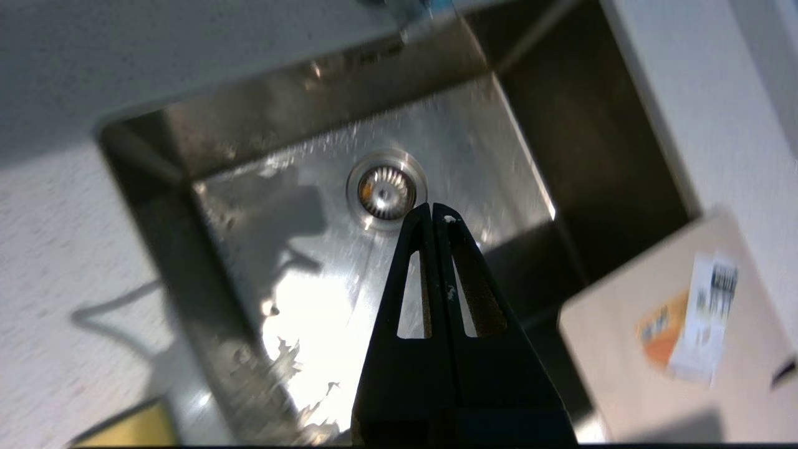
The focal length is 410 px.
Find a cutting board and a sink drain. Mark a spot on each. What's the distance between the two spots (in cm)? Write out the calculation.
Cutting board: pixel (655, 407), depth ≈ 42.1 cm
Sink drain: pixel (386, 183), depth ≈ 57.6 cm
Gap across the image ≈ 38.2 cm
Depth gap = 57.6 - 42.1 = 15.5 cm
Straight-line distance = √(gap across the image² + depth gap²) = √(38.2² + 15.5²) = 41.2 cm
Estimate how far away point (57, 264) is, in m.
0.295
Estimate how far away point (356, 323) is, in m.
0.558
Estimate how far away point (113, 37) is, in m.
0.323
